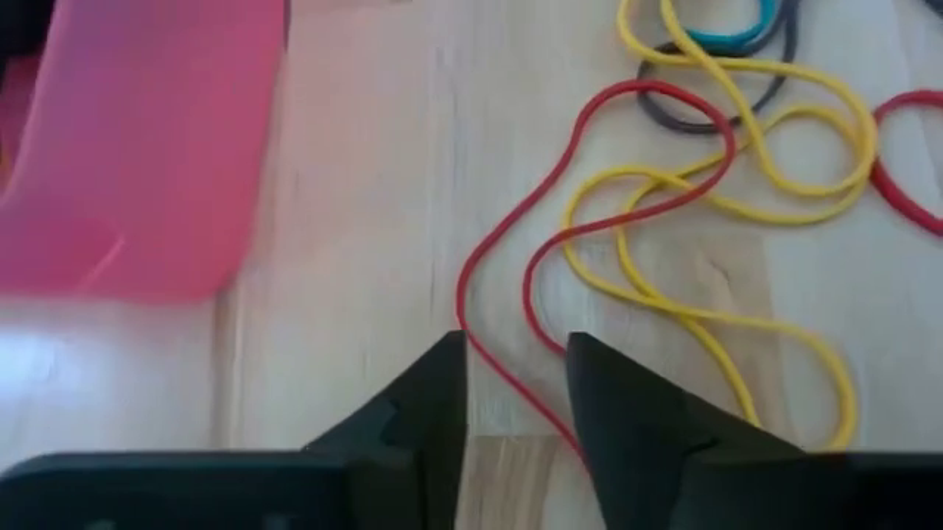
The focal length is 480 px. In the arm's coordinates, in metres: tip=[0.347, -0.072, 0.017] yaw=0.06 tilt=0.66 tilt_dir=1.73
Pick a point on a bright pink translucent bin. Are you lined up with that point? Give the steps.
Bright pink translucent bin: at (136, 137)
Spot straight below the gripper: (519, 357)
Error right in the picture ≈ -0.069 m
Error up in the picture ≈ 0.034 m
Picture right, in the arm's axes = (cos(yaw), sin(yaw)) = (cos(0.06), sin(0.06)) = (0.998, 0.060)
Picture up, in the arm's axes = (-sin(yaw), cos(yaw)) = (-0.060, 0.998)
Move = error right * picture right + error up * picture up = -0.069 * (0.998, 0.060) + 0.034 * (-0.060, 0.998) = (-0.071, 0.030) m
New position = tip + move = (0.347, -0.072) + (-0.071, 0.030) = (0.276, -0.042) m
Length of the move = sqrt((-0.071)^2 + 0.030^2) = 0.077 m
Lined up (within 0.02 m)? 0.077 >= 0.02, so no
